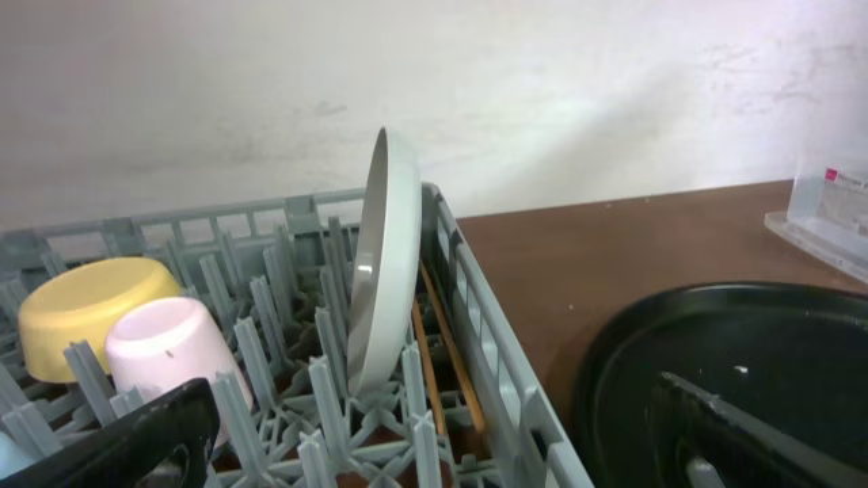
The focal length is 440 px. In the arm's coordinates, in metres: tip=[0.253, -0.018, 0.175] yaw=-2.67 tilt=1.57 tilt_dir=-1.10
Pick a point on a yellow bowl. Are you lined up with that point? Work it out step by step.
Yellow bowl: pixel (71, 312)
Spot straight below the gripper: below the image
Error right in the image ≈ -0.264 m
Error up in the image ≈ 0.186 m
Image right, in the arm's axes = (cos(yaw), sin(yaw)) = (cos(-2.67), sin(-2.67)) = (-0.891, -0.454)
Image up, in the arm's axes = (-sin(yaw), cos(yaw)) = (0.454, -0.891)
Move = error right · image right + error up · image up = -0.264 · (-0.891, -0.454) + 0.186 · (0.454, -0.891) = (0.320, -0.046) m
Target = tip + move = (0.253, -0.018) + (0.320, -0.046) = (0.573, -0.064) m
Length of the move = √(0.320² + (-0.046)²) = 0.323 m
Lined up (within 0.02 m)? 0.323 ≥ 0.02, so no
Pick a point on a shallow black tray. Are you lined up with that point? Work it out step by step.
Shallow black tray: pixel (764, 340)
Spot straight below the gripper: below the image
Error right in the image ≈ 0.267 m
Error up in the image ≈ 0.225 m
Image right, in the arm's axes = (cos(yaw), sin(yaw)) = (cos(-2.67), sin(-2.67)) = (-0.891, -0.454)
Image up, in the arm's axes = (-sin(yaw), cos(yaw)) = (0.454, -0.891)
Move = error right · image right + error up · image up = 0.267 · (-0.891, -0.454) + 0.225 · (0.454, -0.891) = (-0.136, -0.322) m
Target = tip + move = (0.253, -0.018) + (-0.136, -0.322) = (0.117, -0.340) m
Length of the move = √((-0.136)² + (-0.322)²) = 0.350 m
Lined up (within 0.02 m)? 0.350 ≥ 0.02, so no
